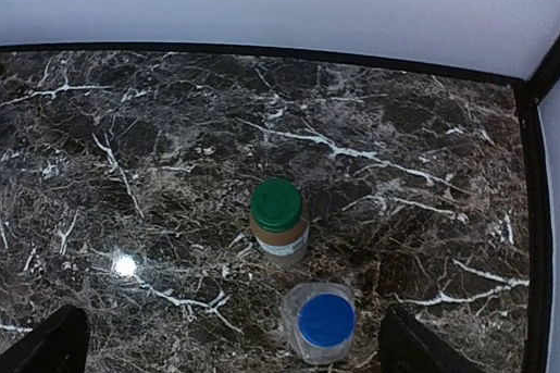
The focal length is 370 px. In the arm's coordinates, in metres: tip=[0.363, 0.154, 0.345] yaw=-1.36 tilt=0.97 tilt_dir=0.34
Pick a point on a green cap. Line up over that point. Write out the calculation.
Green cap: at (276, 200)
Spot straight below the gripper: (289, 331)
Gap right in the image ≈ 0.002 m
Gap up in the image ≈ 0.100 m
Image right, in the arm's axes = (cos(yaw), sin(yaw)) = (cos(-1.36), sin(-1.36)) = (0.209, -0.978)
Image up, in the arm's axes = (-sin(yaw), cos(yaw)) = (0.978, 0.209)
Move = gap right × image right + gap up × image up = 0.002 × (0.209, -0.978) + 0.100 × (0.978, 0.209) = (0.098, 0.019) m
Target = tip + move = (0.363, 0.154) + (0.098, 0.019) = (0.461, 0.173) m
Length of the move = √(0.098² + 0.019²) = 0.100 m
Already lined up (within 0.02 m)? 0.100 ≥ 0.02, so no
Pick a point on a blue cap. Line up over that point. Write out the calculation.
Blue cap: at (326, 315)
Spot straight below the gripper: (289, 331)
Gap right in the image ≈ 0.031 m
Gap up in the image ≈ 0.007 m
Image right, in the arm's axes = (cos(yaw), sin(yaw)) = (cos(-1.36), sin(-1.36)) = (0.209, -0.978)
Image up, in the arm's axes = (-sin(yaw), cos(yaw)) = (0.978, 0.209)
Move = gap right × image right + gap up × image up = 0.031 × (0.209, -0.978) + 0.007 × (0.978, 0.209) = (0.013, -0.029) m
Target = tip + move = (0.363, 0.154) + (0.013, -0.029) = (0.376, 0.125) m
Length of the move = √(0.013² + (-0.029)²) = 0.032 m
Already lined up (within 0.02 m)? 0.032 ≥ 0.02, so no
